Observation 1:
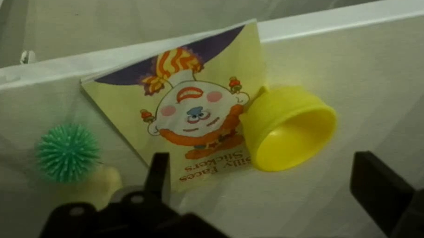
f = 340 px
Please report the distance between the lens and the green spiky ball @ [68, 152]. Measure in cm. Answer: 20.1
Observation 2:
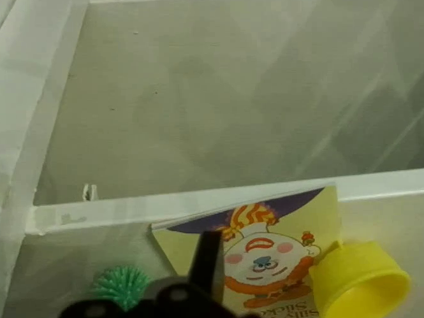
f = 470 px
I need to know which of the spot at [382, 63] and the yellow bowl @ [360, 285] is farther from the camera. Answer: spot at [382, 63]
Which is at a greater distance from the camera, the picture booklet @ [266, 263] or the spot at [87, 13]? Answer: spot at [87, 13]
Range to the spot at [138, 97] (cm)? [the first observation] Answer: 20.4
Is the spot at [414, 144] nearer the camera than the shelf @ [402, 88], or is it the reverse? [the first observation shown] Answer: shelf @ [402, 88]
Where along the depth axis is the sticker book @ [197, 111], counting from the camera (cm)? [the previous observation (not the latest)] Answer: 22.6
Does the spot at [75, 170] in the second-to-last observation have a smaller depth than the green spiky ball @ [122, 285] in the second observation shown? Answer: Yes.
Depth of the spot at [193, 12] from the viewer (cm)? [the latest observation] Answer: 48.0
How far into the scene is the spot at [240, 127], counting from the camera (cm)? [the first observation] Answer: 24.7
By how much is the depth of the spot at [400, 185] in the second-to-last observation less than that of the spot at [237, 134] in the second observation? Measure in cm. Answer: 45.8
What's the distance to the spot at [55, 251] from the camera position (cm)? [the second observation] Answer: 26.6
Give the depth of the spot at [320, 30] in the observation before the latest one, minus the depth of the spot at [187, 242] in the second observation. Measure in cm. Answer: -6.4
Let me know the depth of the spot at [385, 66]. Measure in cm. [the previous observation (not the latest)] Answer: 23.2
